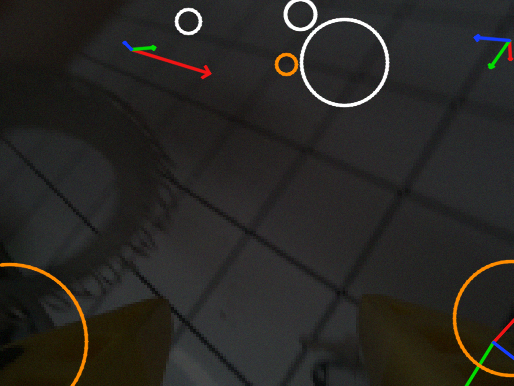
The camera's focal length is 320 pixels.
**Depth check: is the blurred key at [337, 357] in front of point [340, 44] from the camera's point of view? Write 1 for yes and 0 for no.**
1

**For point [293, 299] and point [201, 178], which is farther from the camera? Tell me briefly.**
Point [201, 178] is the farther one.

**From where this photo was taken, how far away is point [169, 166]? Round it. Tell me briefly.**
38 cm from the camera.

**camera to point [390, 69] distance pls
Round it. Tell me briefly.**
I'd say 33 cm.

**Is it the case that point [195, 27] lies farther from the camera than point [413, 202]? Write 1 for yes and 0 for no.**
1

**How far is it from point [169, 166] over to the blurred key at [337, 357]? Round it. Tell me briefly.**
Roughly 27 cm in a straight line.

